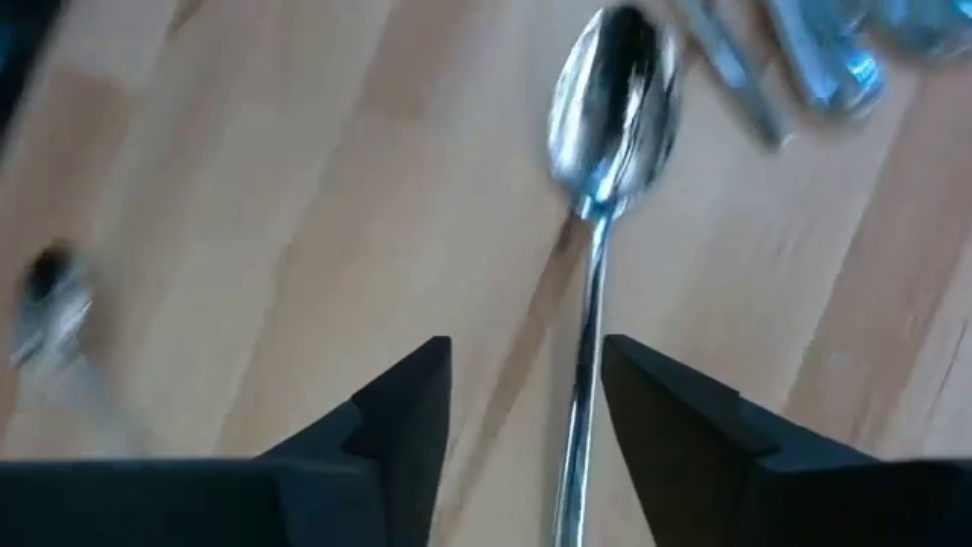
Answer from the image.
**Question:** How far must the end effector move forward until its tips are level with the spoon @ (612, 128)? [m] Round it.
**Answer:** Something like 0.07 metres.

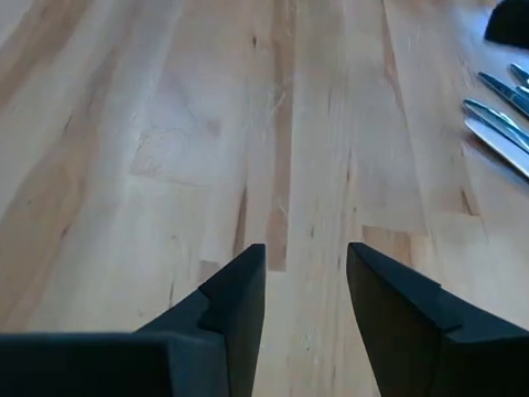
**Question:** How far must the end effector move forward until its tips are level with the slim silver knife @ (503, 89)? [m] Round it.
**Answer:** Something like 0.24 metres.

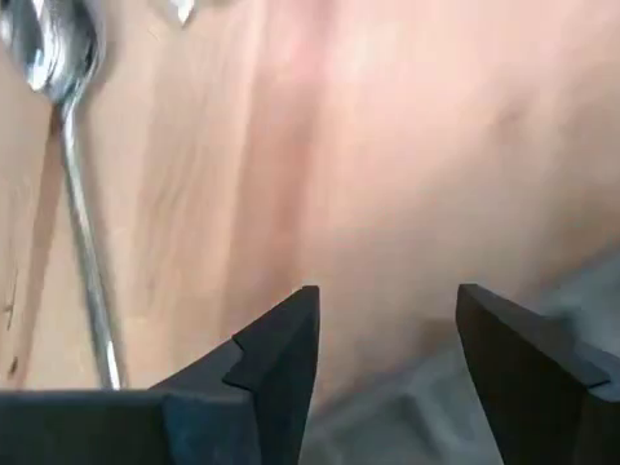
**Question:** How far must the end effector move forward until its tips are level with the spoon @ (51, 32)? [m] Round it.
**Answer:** Something like 0.10 metres.

